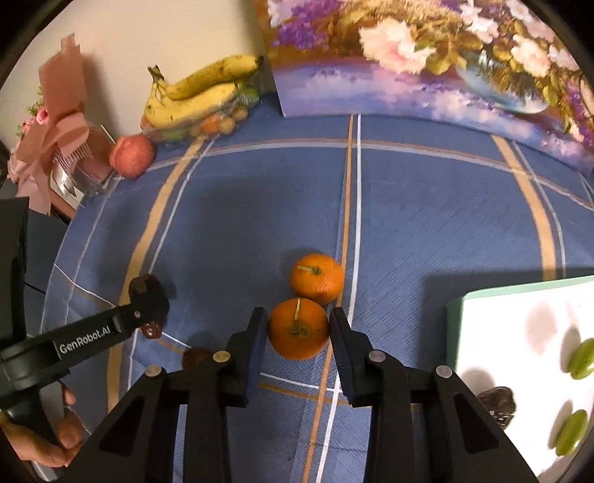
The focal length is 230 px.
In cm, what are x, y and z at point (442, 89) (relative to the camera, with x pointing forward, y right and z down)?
(17.3, 17.3, -19.6)

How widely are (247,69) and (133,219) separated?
0.820 ft

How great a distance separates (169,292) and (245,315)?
8.6 centimetres

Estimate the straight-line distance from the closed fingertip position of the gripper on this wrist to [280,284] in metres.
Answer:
0.046

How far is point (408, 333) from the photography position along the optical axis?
0.447 ft

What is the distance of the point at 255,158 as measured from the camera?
237mm

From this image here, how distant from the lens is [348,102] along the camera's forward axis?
0.228m

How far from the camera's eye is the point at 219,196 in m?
0.224

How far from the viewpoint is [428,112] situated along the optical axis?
0.205m

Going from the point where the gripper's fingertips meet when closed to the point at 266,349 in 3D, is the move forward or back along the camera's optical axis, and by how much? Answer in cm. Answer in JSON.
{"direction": "forward", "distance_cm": 2.5}

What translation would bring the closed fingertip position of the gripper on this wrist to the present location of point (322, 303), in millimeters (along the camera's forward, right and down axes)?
(18, 17, -5)

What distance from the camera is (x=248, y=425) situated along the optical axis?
13.1 cm

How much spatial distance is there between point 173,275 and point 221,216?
0.245 feet

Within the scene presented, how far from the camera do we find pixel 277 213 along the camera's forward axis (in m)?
0.197

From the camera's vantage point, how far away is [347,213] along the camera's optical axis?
0.595 feet

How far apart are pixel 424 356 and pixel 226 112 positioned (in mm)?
343

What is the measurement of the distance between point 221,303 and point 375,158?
0.194 m

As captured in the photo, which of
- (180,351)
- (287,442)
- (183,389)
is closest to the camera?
(183,389)

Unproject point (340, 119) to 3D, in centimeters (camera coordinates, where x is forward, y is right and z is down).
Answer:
(23.9, 5.5, -16.5)

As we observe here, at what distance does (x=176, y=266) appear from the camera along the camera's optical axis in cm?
20.1

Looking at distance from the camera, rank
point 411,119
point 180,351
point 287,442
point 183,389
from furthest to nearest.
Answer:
point 411,119 → point 180,351 → point 287,442 → point 183,389

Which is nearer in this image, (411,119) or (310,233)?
(310,233)

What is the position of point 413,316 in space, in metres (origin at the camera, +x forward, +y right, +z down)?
(0.140, 0.081, 0.043)

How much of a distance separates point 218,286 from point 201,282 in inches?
0.74

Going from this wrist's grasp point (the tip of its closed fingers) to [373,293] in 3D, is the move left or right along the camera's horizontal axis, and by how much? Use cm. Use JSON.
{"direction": "right", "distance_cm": 5.3}

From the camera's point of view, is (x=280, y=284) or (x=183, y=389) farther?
(x=280, y=284)

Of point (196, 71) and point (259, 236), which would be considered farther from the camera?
point (196, 71)
